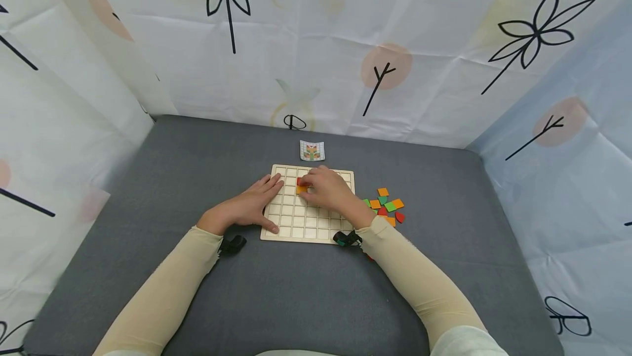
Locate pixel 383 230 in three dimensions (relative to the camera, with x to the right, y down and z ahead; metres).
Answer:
(0.126, 0.113, 0.441)

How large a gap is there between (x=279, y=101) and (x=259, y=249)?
1.397 ft

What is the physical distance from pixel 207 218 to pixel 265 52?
0.41 meters

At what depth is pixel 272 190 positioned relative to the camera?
1.807 ft

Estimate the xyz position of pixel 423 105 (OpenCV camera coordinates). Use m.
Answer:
(0.287, -0.216, 0.625)

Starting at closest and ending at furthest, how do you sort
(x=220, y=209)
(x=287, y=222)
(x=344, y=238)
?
(x=220, y=209)
(x=344, y=238)
(x=287, y=222)

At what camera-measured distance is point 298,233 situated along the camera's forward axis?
1.738 ft

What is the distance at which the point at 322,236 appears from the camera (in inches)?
20.93

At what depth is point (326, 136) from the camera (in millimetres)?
711

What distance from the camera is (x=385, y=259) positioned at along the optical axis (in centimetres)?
43.3

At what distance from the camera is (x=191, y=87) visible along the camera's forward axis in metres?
0.56

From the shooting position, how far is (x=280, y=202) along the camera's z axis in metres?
0.57

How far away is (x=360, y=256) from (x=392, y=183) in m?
0.24

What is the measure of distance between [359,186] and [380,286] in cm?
26.5

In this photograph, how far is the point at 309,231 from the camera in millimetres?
537

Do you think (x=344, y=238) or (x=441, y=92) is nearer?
(x=344, y=238)

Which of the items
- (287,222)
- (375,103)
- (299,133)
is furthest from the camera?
(299,133)

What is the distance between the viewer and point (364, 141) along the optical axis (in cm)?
71.7

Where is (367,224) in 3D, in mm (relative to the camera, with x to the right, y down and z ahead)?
(97, 102, 454)

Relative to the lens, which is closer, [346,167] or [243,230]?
[243,230]

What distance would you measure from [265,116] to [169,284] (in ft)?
1.64

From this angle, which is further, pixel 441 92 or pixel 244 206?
pixel 441 92

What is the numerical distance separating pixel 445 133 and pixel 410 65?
10.98 inches
